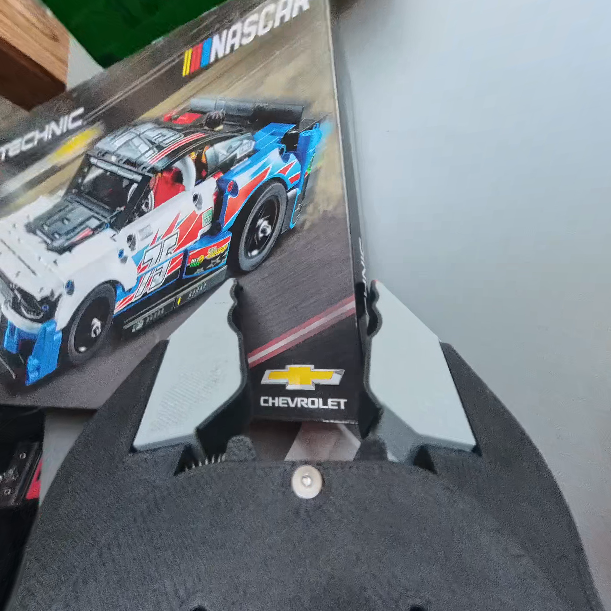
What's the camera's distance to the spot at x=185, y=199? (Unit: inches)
Depth: 6 inches.

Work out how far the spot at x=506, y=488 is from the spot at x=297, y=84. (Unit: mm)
The distance is about 203 millimeters.

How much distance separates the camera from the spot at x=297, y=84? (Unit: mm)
About 154 millimeters.

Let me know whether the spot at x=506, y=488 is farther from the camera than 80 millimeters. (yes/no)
no

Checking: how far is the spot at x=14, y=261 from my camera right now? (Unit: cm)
Roughly 20 centimeters.

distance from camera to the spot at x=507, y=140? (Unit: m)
Maybe 0.17 meters.

